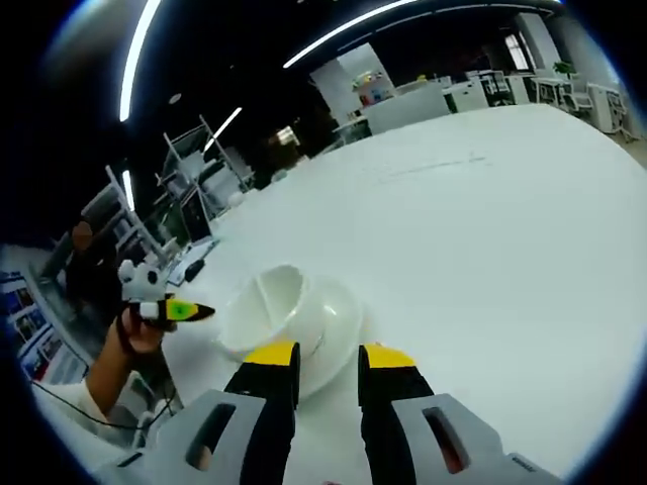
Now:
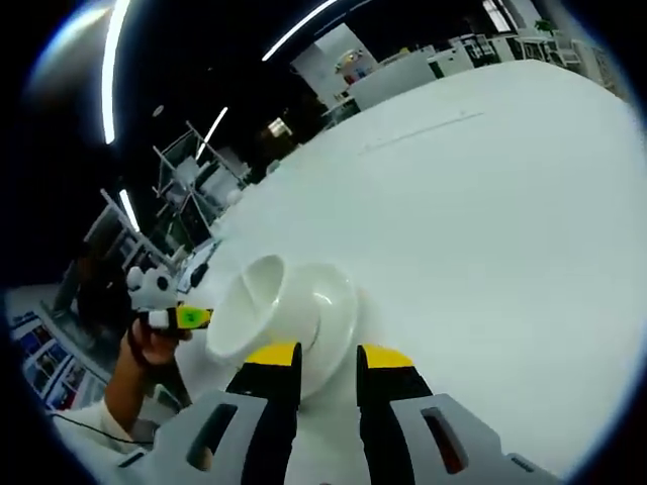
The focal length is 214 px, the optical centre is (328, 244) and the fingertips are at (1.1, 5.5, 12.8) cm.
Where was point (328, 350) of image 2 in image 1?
[330, 356]
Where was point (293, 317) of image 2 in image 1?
[304, 327]
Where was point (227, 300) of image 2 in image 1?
[239, 303]
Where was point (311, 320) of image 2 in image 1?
[318, 329]
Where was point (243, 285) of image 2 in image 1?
[257, 291]
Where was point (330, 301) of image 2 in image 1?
[335, 313]
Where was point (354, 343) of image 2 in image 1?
[356, 349]
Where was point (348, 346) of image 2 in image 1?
[350, 355]
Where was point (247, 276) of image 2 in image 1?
[262, 283]
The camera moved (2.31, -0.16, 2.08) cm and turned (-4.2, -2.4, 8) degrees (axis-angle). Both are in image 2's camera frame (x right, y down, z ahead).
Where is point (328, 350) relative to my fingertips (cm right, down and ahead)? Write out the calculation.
Same point in image 1: (330, 356)
Lens distortion: too large to triangulate
Depth by eye ≈ 14.9 cm
Right of the camera ≈ 0.0 cm
Down from the camera ≈ 8.1 cm
Offset = (right, down, depth) − fingertips = (0.0, 8.1, 14.9) − (1.1, 5.5, 12.8) = (-1.1, 2.6, 2.1) cm
Would the fingertips close on that exact spot? no
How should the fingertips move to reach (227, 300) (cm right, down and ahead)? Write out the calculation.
Same point in image 1: (239, 303)
Lens distortion: too large to triangulate
Depth by eye ≈ 18.7 cm
Right of the camera ≈ -9.8 cm
Down from the camera ≈ 5.5 cm
Offset = (right, down, depth) − fingertips = (-9.8, 5.5, 18.7) − (1.1, 5.5, 12.8) = (-10.9, 0.0, 5.9) cm
Would the fingertips close on that exact spot? no
